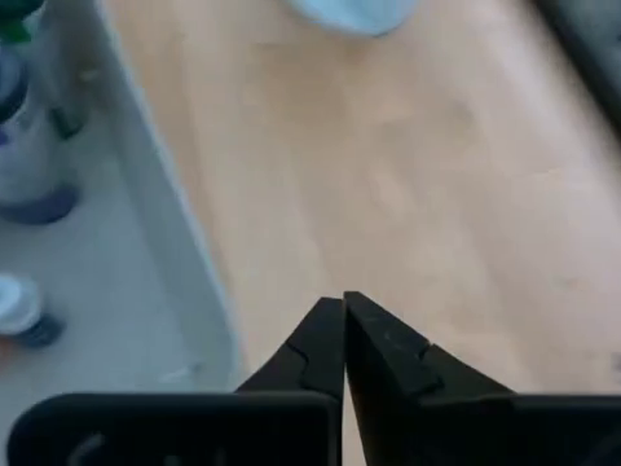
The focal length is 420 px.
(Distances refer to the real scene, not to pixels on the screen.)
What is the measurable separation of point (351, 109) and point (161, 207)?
134 millimetres

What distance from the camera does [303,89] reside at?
0.861ft

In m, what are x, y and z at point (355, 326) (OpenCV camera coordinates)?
(0.009, 0.019, 0.085)

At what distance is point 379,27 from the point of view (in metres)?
0.290

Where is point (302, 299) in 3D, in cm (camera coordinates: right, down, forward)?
(-0.4, 3.3, 20.6)

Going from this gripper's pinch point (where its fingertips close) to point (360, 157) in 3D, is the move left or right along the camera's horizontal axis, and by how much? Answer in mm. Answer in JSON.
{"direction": "right", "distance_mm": 21}

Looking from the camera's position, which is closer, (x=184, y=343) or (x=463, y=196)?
(x=184, y=343)

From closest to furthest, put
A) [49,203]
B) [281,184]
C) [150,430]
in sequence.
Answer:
1. [150,430]
2. [49,203]
3. [281,184]

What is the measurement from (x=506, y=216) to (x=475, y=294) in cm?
6.1

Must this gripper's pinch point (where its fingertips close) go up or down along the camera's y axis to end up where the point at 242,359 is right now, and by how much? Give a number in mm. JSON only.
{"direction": "down", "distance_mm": 37}

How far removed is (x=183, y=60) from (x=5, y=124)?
0.133 m

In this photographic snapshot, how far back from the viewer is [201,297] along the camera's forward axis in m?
0.193

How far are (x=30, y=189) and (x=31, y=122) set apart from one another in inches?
1.16

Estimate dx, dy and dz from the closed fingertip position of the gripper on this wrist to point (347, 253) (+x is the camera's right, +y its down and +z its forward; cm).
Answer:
(1.1, -0.8, 11.4)

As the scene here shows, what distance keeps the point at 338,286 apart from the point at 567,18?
31.2 cm

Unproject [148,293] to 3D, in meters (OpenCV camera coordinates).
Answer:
(-0.074, 0.027, 0.187)

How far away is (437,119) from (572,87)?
14.1 cm

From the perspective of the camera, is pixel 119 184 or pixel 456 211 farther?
pixel 456 211

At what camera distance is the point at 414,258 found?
0.232 metres

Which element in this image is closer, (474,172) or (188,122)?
(188,122)

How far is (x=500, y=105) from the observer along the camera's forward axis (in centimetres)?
30.4

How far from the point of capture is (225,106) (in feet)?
0.794

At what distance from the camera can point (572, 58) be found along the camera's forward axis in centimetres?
34.4

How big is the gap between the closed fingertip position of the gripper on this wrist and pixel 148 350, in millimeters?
109

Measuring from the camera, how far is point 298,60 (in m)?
0.272

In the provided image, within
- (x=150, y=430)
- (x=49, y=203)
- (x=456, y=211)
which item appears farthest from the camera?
(x=456, y=211)

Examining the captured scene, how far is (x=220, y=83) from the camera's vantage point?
24.8cm
